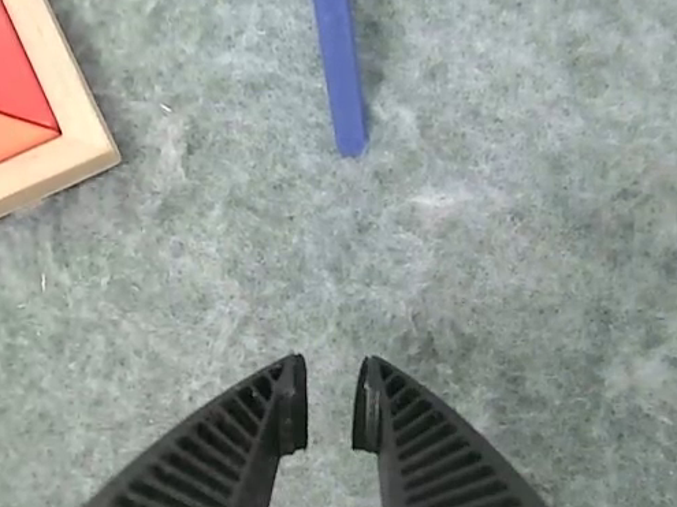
[INFO] lens-to-point (445, 62) distance: 7.4 in
[INFO] point (550, 465) z distance from camera: 6.3 in
[INFO] camera range to point (404, 301): 6.7 in
[INFO] point (261, 230) ↔ point (445, 62) distance: 3.0 in
